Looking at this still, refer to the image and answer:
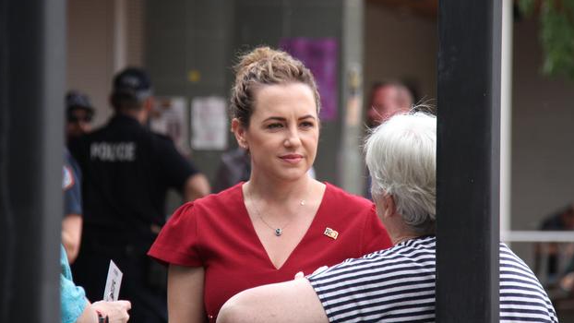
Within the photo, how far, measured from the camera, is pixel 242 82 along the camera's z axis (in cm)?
593

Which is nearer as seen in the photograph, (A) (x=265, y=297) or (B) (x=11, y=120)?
(B) (x=11, y=120)

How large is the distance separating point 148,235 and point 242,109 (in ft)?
15.2

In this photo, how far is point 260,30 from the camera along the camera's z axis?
1471cm

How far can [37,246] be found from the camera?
306 cm

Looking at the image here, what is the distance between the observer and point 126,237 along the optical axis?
10.5 metres

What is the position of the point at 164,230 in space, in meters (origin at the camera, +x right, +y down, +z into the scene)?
(-0.38, 0.21, 5.80)

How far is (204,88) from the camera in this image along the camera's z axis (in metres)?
18.5

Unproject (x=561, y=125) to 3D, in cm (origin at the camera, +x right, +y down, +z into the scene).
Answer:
(508, -66, 3452)

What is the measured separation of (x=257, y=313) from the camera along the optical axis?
419 cm

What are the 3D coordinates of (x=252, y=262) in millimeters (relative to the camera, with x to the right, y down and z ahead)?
(-103, 301, 5552)

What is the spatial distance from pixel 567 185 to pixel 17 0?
3178 cm

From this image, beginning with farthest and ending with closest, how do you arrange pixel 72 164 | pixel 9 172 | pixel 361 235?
pixel 72 164, pixel 361 235, pixel 9 172

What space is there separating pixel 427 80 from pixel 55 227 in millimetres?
35823

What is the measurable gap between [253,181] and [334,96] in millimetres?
8682

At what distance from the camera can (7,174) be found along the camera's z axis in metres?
3.03

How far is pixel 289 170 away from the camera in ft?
18.9

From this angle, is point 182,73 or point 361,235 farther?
point 182,73

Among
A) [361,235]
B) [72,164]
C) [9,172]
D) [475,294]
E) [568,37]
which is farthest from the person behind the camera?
[568,37]

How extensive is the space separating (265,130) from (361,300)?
1708 mm

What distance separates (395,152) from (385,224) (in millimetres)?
234

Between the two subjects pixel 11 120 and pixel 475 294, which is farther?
pixel 475 294

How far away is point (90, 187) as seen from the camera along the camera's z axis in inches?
423
